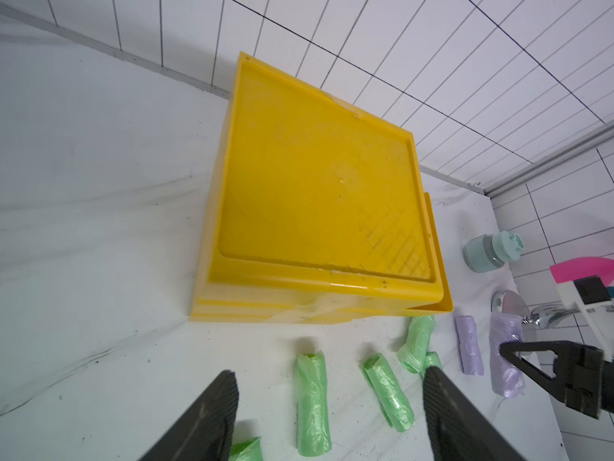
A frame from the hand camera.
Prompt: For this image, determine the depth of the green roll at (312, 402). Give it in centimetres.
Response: Close to 33.0 centimetres.

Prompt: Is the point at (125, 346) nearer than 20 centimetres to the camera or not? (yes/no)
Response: No.

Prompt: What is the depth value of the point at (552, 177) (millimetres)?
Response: Roughly 683 millimetres.

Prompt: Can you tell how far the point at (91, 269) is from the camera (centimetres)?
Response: About 31.3 centimetres.

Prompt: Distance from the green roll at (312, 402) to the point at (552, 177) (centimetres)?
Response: Around 84.5 centimetres, point to point.

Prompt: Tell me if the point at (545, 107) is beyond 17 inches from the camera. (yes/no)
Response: Yes.

